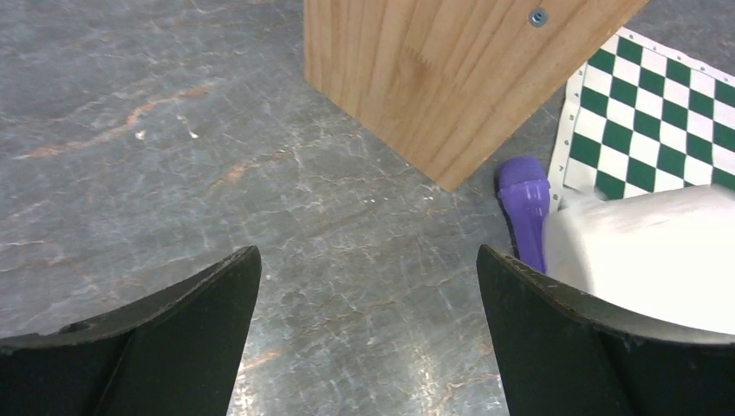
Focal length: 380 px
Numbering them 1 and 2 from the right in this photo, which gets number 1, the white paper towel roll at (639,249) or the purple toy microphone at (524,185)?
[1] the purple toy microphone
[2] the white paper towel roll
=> 2
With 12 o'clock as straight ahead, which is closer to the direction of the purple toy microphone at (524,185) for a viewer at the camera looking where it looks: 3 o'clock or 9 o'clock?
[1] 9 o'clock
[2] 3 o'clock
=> 2
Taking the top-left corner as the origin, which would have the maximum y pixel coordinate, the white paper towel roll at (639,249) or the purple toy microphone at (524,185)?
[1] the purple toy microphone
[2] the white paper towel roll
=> 2
